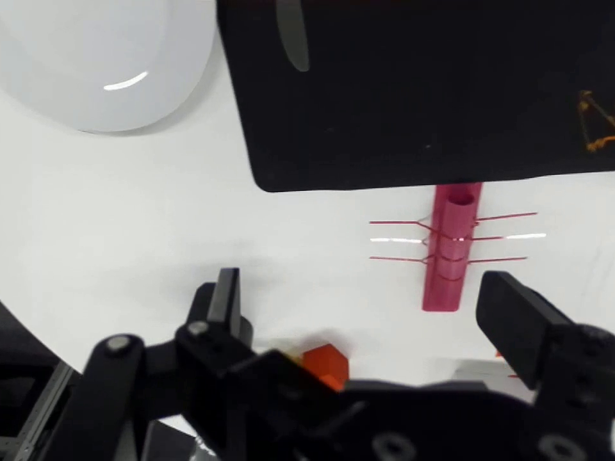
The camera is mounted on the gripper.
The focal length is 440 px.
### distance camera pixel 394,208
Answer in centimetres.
I'd estimate 47cm.

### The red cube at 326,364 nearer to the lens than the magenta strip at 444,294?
no

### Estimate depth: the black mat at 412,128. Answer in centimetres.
Roughly 41cm from the viewpoint.

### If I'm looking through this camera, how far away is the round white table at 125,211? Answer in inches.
20in, roughly.

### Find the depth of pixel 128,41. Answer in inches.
15in.

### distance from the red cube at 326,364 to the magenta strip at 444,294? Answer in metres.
Looks like 0.20m.

